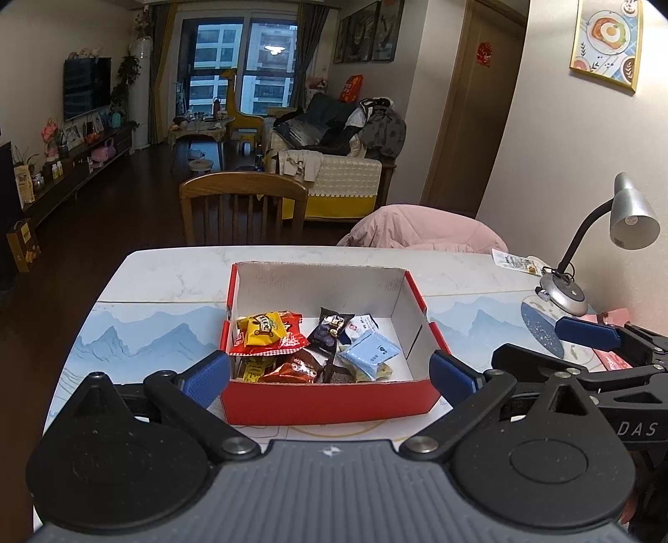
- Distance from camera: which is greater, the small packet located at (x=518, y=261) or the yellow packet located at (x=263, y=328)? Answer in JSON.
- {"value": "small packet"}
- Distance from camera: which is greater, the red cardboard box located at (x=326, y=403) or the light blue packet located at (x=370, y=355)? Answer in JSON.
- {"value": "light blue packet"}
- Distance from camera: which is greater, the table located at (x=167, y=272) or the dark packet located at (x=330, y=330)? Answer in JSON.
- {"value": "table"}
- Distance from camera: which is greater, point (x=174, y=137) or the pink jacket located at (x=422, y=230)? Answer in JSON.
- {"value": "point (x=174, y=137)"}
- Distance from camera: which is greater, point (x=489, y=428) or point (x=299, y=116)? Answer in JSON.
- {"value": "point (x=299, y=116)"}
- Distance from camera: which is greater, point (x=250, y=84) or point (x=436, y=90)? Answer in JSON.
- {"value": "point (x=250, y=84)"}
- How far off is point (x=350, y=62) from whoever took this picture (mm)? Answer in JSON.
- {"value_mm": 2953}
